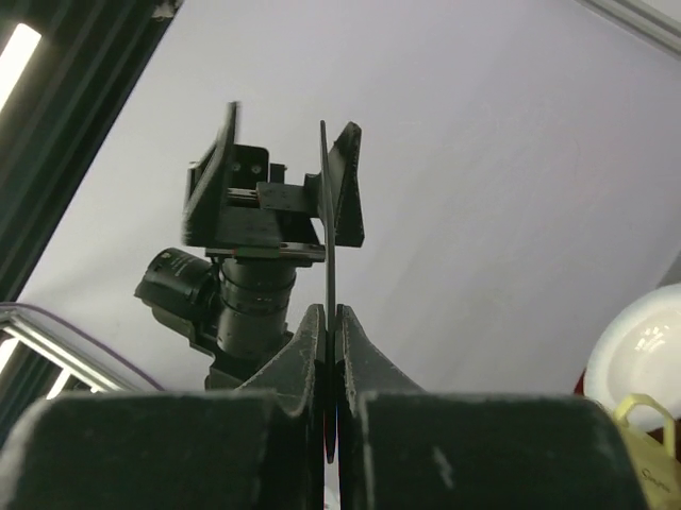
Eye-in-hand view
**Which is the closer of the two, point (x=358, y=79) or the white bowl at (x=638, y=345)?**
white bowl at (x=638, y=345)

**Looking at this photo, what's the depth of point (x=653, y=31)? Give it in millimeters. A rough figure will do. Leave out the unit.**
664

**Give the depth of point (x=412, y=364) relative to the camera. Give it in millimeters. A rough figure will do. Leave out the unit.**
727

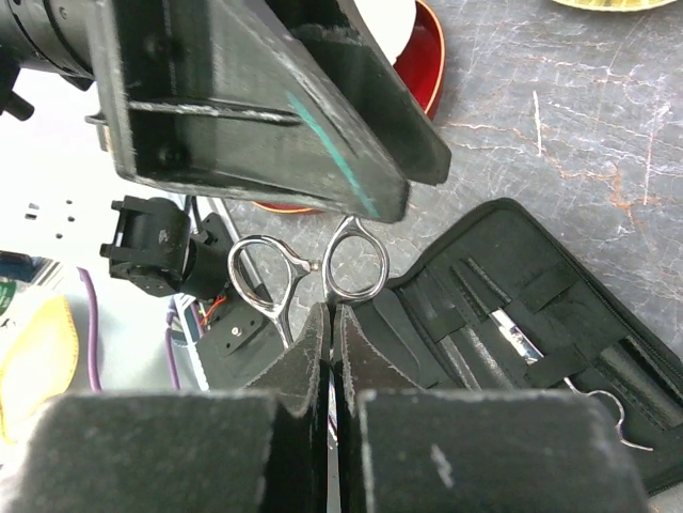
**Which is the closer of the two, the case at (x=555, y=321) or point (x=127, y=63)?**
point (x=127, y=63)

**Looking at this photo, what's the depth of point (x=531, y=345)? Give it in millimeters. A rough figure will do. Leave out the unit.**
298

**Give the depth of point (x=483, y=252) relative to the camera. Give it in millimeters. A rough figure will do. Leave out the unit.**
345

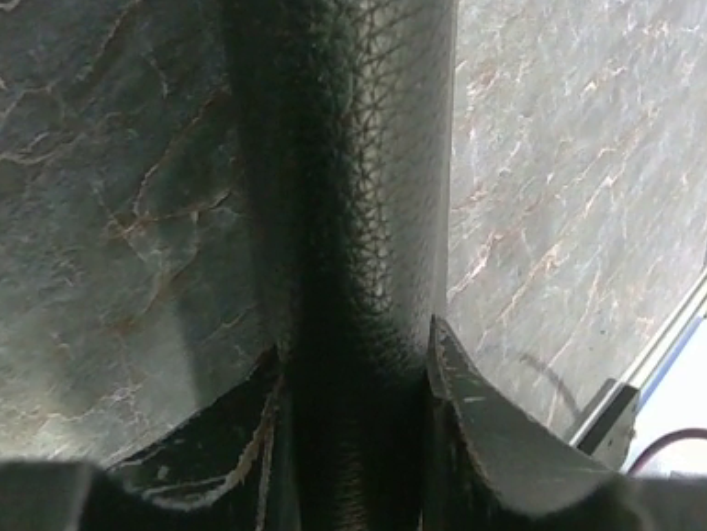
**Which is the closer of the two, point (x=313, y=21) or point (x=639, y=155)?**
point (x=313, y=21)

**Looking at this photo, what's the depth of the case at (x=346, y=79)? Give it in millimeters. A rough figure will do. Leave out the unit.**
64

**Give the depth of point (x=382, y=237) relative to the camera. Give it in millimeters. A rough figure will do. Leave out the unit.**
76

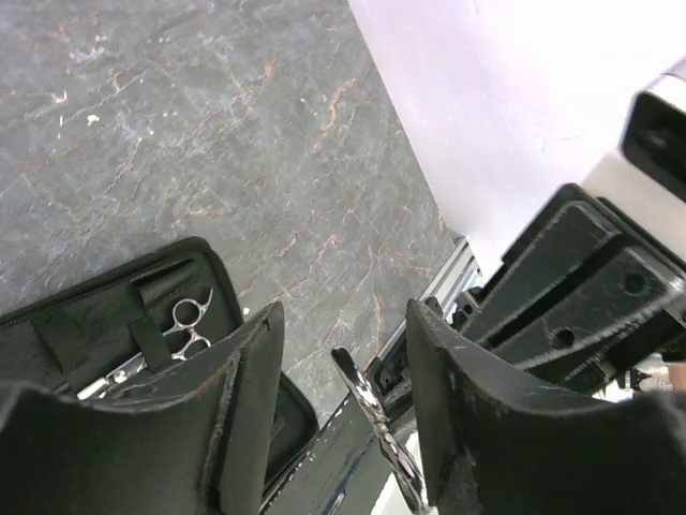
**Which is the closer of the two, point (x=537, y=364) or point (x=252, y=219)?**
point (x=537, y=364)

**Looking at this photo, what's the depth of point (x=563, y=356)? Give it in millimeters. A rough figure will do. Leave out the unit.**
179

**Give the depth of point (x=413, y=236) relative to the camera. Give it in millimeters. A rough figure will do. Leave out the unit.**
671

